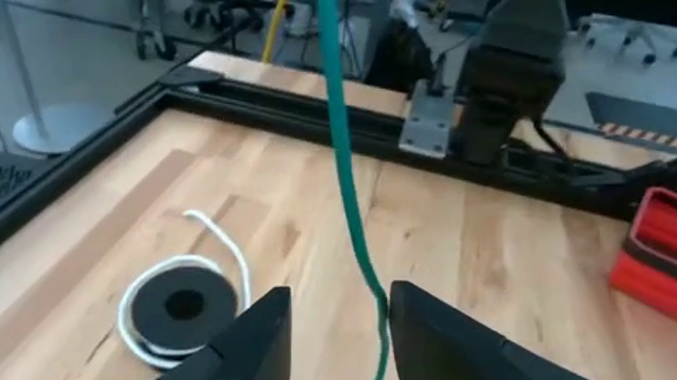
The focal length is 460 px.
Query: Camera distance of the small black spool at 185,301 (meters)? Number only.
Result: 0.304
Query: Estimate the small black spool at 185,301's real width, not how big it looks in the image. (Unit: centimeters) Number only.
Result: 6.7
